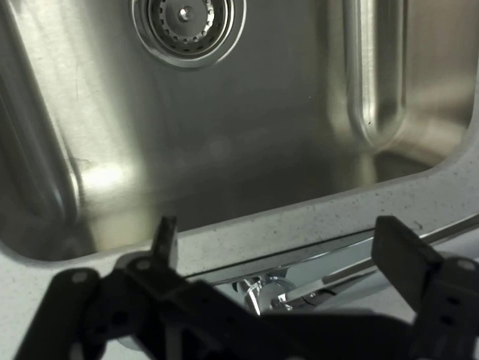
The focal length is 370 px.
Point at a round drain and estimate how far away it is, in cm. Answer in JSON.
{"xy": [188, 29], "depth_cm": 38.7}
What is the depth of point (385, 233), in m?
0.148
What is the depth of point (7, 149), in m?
0.342
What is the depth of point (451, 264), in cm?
11.4
